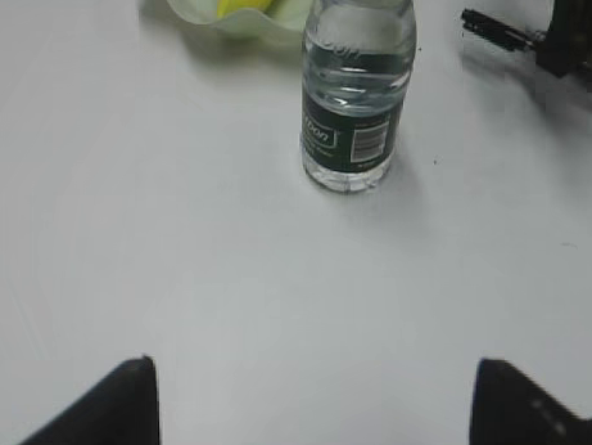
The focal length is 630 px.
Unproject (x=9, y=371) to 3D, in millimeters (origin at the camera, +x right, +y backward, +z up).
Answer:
(-154, -342, -80)

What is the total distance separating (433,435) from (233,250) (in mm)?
153

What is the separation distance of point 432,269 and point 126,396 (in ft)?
0.96

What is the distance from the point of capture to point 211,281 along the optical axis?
1.211ft

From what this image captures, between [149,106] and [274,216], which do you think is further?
[149,106]

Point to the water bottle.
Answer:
[360,77]

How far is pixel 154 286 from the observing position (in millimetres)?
368

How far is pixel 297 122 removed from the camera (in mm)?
430

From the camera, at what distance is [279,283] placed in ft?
1.21

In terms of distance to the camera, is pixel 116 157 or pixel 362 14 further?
pixel 116 157

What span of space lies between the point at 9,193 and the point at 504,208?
31.0cm

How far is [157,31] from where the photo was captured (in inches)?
18.72

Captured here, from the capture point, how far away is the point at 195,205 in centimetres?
39.7

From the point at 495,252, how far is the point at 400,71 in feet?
0.43

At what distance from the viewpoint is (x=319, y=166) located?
37.7cm

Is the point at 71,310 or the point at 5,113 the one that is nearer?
the point at 71,310

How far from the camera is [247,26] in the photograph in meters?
0.43

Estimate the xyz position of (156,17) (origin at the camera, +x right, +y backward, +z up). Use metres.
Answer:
(-0.106, -0.484, 0.155)
